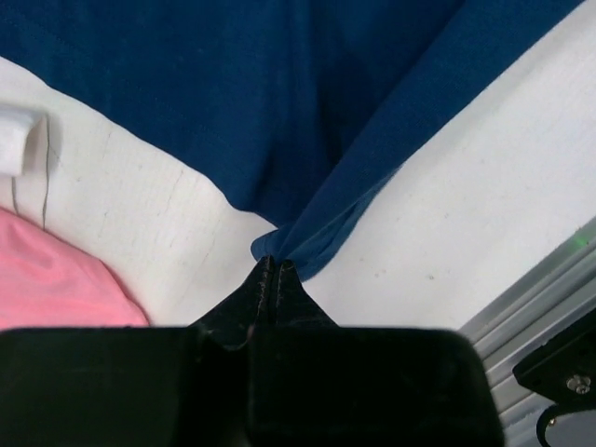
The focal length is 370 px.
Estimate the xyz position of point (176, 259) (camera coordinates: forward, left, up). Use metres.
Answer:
(0.241, 0.075, -0.021)

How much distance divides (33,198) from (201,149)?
115 mm

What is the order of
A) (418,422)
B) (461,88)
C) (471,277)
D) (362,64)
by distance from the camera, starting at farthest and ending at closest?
1. (471,277)
2. (362,64)
3. (461,88)
4. (418,422)

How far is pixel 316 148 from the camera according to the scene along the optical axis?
0.190 meters

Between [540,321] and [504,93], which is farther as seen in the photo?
[540,321]

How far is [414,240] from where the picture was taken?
219mm

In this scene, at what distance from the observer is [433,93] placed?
0.146 metres

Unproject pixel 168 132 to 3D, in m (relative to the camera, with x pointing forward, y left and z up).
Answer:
(0.195, 0.066, 0.050)

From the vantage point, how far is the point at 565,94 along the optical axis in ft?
0.562

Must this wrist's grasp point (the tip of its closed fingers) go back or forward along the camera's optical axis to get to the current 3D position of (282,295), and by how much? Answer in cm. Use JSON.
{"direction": "back", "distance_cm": 4.7}

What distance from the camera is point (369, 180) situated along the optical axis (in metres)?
0.150

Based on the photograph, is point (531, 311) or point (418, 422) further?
point (531, 311)

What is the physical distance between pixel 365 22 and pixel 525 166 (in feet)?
0.367

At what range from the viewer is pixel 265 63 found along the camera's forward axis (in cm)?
17.1

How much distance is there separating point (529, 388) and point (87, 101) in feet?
1.164

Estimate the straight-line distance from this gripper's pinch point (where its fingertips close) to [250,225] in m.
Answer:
0.077

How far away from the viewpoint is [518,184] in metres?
0.196

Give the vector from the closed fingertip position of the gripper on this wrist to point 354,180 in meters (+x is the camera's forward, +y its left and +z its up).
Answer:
(0.000, -0.031, 0.036)

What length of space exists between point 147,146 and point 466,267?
20.3cm

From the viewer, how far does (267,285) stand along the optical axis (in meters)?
0.113

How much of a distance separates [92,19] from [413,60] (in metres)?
0.149

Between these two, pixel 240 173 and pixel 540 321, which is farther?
pixel 540 321

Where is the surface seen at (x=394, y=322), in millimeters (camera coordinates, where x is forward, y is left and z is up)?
(256, -73, -67)

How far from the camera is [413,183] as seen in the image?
200 millimetres

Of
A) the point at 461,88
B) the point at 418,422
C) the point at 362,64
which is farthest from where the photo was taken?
the point at 362,64

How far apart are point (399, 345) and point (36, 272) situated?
28.1 centimetres

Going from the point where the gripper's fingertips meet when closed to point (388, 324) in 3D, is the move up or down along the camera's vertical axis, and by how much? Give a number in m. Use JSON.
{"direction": "down", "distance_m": 0.052}
